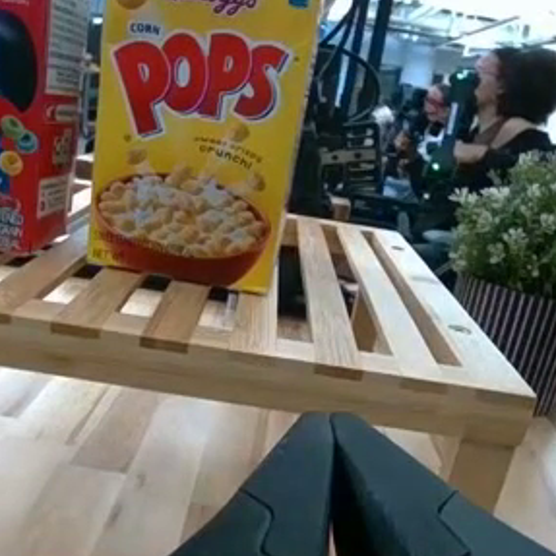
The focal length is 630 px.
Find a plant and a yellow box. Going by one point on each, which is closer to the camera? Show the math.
Plant: at (547, 237), depth ≈ 55.2 cm
Yellow box: at (206, 37), depth ≈ 21.1 cm
Comparison: 21.1 < 55.2
Closer to the camera: yellow box
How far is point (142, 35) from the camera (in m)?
0.213
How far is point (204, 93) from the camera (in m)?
0.217
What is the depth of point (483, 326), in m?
0.606
